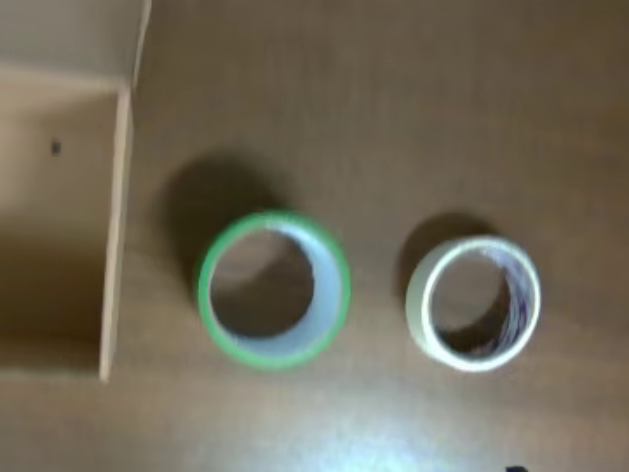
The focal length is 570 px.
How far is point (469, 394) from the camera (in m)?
0.420
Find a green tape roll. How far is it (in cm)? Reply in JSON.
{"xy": [276, 352], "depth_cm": 34.0}
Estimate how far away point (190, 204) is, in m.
0.362
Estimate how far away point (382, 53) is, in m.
0.375
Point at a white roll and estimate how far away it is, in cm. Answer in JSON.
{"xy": [490, 356], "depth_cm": 39.8}
